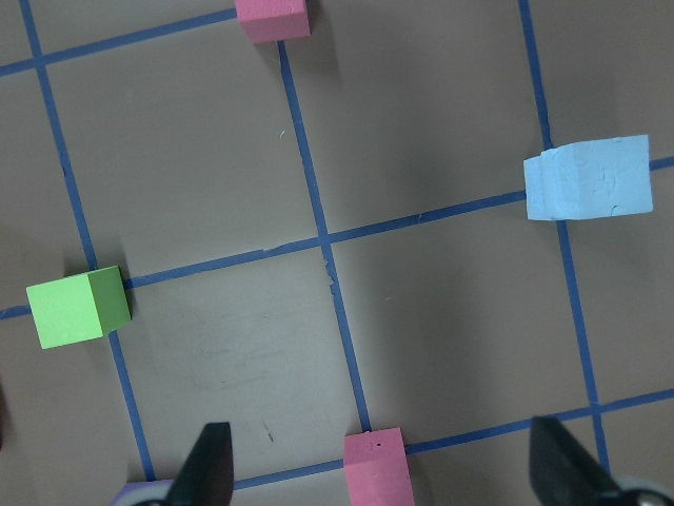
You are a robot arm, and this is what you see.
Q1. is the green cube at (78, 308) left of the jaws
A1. Yes

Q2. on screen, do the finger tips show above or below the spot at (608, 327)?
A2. Below

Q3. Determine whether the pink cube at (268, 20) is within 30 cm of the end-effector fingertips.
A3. No

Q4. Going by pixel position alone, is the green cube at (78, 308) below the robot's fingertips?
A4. No

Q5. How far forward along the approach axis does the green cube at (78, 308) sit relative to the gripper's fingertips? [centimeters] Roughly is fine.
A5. ~29 cm

